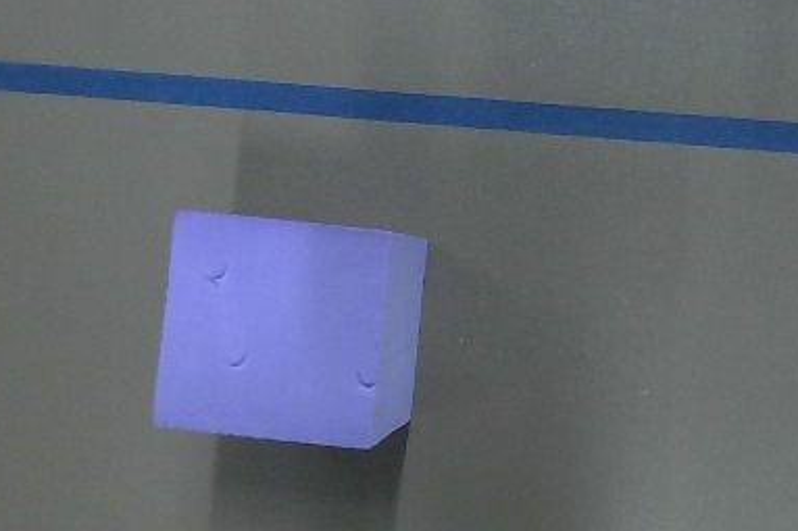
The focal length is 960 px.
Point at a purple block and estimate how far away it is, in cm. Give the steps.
Location: (294, 317)
Edge pixels: (165, 317), (416, 344)
Apparent size = sqrt((416 - 165)^2 + (344 - 317)^2) = 252 px
Real size ≈ 7.5 cm
Distance = focal length * real size / apparent size = 960 * 7.5 / 252 = 28.6 cm
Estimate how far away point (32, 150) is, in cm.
32.9
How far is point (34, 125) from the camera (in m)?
0.33
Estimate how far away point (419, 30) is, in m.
0.32
